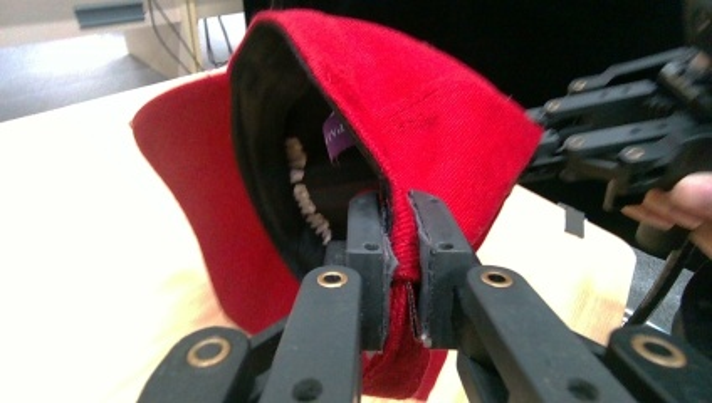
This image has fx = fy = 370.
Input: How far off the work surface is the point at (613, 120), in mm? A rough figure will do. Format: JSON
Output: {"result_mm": 180}
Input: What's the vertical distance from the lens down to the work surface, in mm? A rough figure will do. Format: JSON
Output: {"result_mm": 252}
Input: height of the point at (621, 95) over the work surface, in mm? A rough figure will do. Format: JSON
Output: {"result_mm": 192}
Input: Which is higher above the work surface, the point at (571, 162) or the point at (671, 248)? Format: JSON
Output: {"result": "point at (571, 162)"}
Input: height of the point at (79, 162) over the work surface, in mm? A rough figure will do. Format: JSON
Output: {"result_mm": 0}
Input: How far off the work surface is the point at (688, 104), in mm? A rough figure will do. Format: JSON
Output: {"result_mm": 200}
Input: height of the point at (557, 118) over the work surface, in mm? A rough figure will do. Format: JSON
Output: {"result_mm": 175}
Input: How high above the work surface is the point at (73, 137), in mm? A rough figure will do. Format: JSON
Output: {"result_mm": 0}
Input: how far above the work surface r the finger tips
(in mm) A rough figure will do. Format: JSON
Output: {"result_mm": 173}
